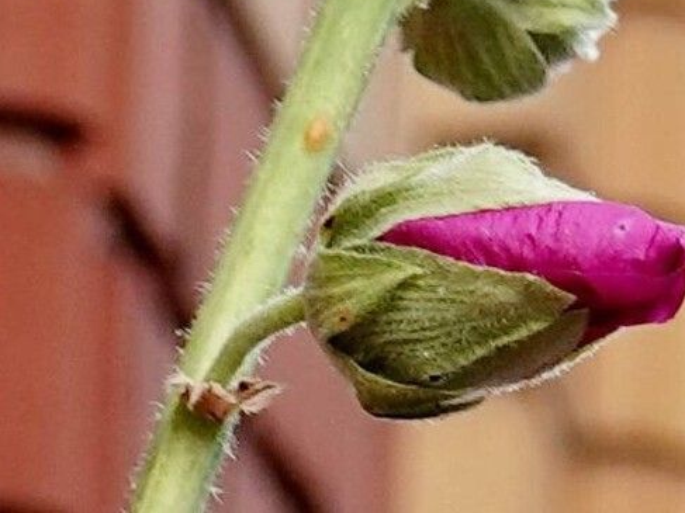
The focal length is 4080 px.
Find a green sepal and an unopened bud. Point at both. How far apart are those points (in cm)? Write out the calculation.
Green sepal: pixel (439, 190), depth: about 36.6 cm
Unopened bud: pixel (478, 277), depth: about 35.6 cm
Gap in the image plane: about 0.8 cm
Depth gap = 36.6 - 35.6 = 1.0 cm
Distance = sqrt(gap in the image plane^2 + depth gap^2) = sqrt(0.8^2 + 1.0^2) = 1.3 cm
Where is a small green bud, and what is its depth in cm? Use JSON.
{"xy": [516, 17], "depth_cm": 39.4}
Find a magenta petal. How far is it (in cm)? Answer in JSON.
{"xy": [574, 255], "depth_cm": 34.2}
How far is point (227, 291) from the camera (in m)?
0.35
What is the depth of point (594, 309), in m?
0.34
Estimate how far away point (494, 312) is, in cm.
35.4
